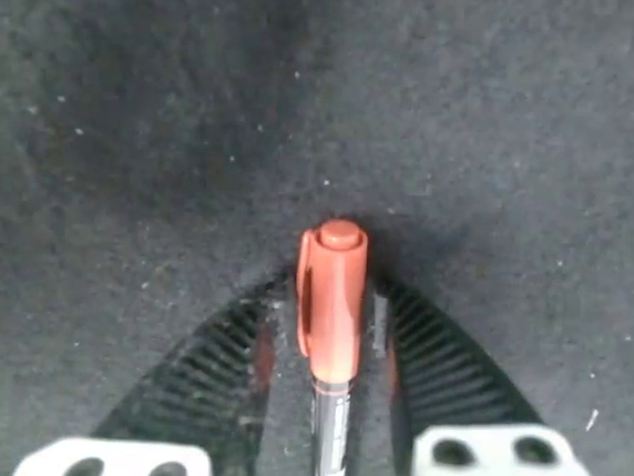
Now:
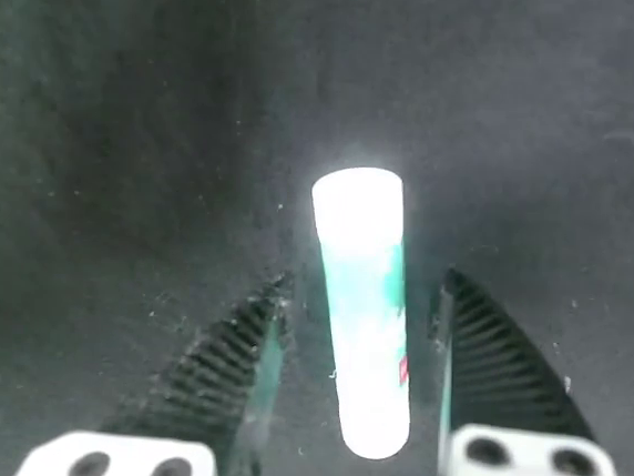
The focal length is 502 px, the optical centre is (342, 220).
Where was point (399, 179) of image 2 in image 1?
moved
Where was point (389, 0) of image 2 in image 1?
out of view
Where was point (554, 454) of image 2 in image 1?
on the gripper
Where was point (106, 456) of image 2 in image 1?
on the gripper
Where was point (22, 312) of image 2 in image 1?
out of view
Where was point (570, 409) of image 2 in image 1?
on the gripper
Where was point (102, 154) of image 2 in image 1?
[118, 86]
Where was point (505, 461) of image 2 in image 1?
on the gripper
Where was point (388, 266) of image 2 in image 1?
moved
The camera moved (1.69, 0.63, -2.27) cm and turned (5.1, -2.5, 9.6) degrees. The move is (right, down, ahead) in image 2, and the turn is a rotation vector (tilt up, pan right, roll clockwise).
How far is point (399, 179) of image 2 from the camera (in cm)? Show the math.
Same point in image 1: it moved, so can't triangulate
Depth ~ 12.4 cm
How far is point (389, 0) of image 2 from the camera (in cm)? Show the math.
Same point in image 1: out of view, so can't triangulate
Depth ~ 10.6 cm
